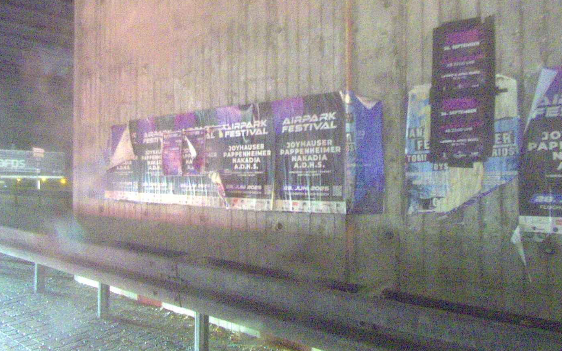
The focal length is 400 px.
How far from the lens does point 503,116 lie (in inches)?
91.0

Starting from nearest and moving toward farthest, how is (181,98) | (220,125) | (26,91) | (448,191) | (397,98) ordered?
(448,191)
(397,98)
(220,125)
(181,98)
(26,91)

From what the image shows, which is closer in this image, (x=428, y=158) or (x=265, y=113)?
(x=428, y=158)

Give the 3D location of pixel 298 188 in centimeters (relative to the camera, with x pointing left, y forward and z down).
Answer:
(-12, 303, 9)

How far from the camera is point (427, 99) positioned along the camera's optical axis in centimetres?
256

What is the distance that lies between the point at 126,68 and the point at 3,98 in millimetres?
17853

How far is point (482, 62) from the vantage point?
2.38 meters

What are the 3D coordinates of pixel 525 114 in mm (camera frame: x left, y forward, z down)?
(-1285, 2287, -318)

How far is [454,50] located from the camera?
245 cm

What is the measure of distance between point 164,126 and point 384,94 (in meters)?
2.15

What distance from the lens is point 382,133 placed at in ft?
9.09

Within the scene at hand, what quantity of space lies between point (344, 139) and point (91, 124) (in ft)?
10.5

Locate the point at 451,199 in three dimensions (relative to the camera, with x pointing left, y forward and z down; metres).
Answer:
(-0.98, 2.46, 0.13)

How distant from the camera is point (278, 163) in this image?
310 cm

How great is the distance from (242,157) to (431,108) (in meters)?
1.48

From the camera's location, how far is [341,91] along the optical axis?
2858 millimetres

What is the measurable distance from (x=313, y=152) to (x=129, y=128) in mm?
2194

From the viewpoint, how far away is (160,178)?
153 inches

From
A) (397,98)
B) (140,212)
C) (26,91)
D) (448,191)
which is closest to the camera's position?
(448,191)

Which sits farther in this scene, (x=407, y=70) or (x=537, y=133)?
(x=407, y=70)

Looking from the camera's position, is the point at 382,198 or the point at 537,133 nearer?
the point at 537,133

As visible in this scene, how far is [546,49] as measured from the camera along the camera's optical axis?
7.31 feet

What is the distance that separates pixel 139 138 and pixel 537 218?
131 inches
